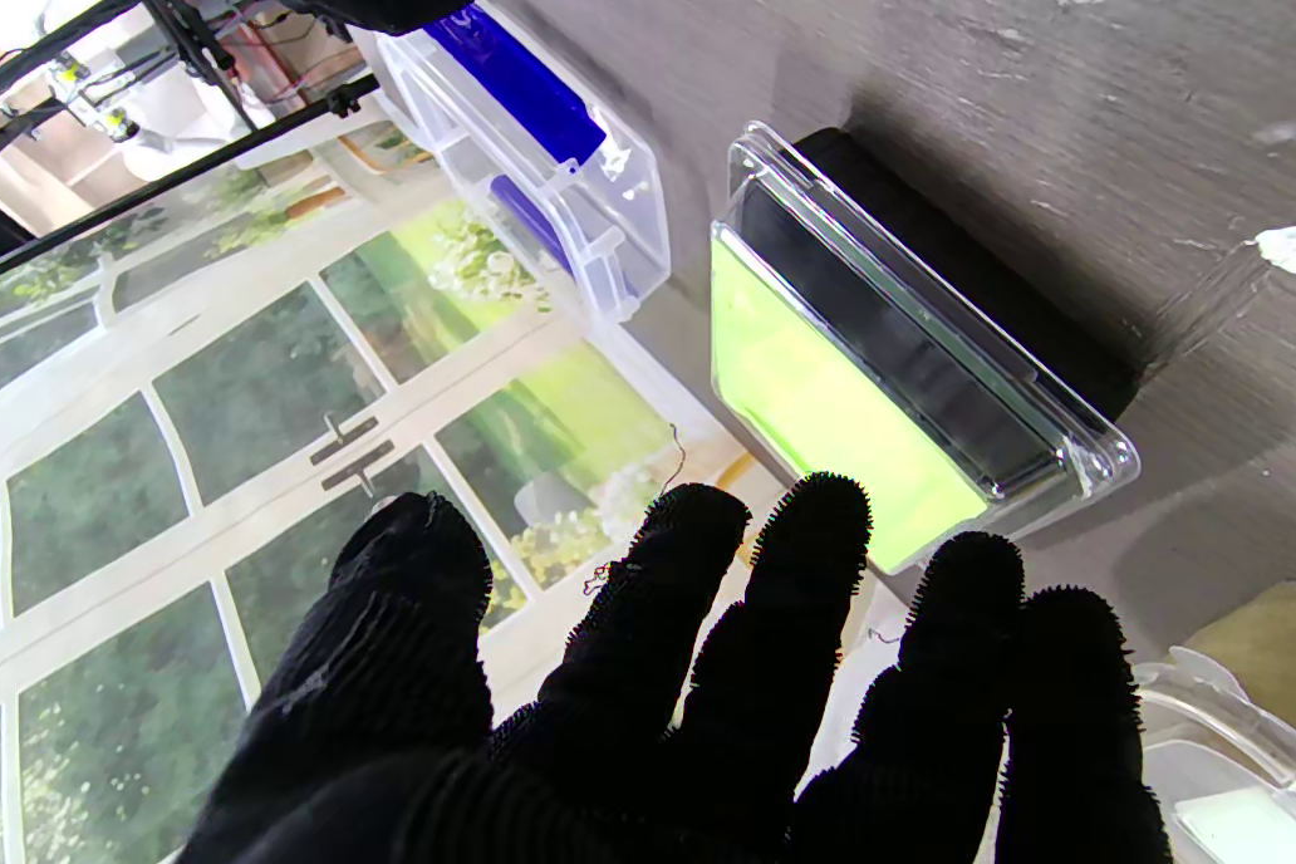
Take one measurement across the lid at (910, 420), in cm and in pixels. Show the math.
Physical size ≈ 13.2 cm
Opposite edges: (714, 249), (1032, 527)
Apparent size = √((1032 − 714)² + (527 − 249)²) = 422 px
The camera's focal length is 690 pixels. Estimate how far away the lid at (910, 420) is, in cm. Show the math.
Depth = focal length × physical size ÷ apparent size = 690 × 13.2 ÷ 422 = 21.6 cm
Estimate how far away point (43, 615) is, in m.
0.585
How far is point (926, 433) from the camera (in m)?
0.197
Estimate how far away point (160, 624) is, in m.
0.555
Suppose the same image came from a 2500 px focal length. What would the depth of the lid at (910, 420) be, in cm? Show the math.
Depth = focal length × physical size ÷ apparent size = 2500 × 13.2 ÷ 422 = 78.2 cm
